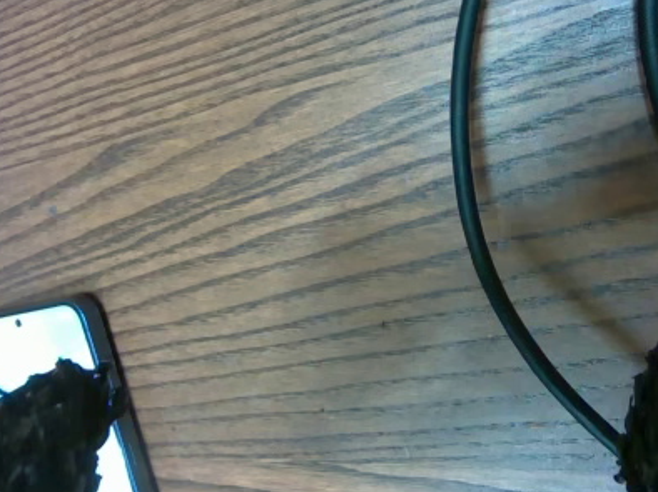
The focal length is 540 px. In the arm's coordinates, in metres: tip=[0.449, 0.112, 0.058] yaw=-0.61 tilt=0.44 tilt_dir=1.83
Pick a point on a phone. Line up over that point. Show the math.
Phone: pixel (27, 337)
Going straight down, the gripper lands at: (450, 286)
Gap right in the image ~ -0.166 m
Gap up in the image ~ -0.039 m
Image right, in the arm's axes = (cos(yaw), sin(yaw)) = (cos(-0.61), sin(-0.61)) = (0.820, -0.573)
Image up, in the arm's axes = (-sin(yaw), cos(yaw)) = (0.573, 0.820)
Move = gap right * image right + gap up * image up = -0.166 * (0.820, -0.573) + (-0.039) * (0.573, 0.820) = (-0.158, 0.063) m
Target = tip + move = (0.449, 0.112) + (-0.158, 0.063) = (0.291, 0.175) m
Distance to move = sqrt((-0.158)**2 + 0.063**2) = 0.170 m
Already lined up (within 0.02 m)? 0.170 >= 0.02, so no
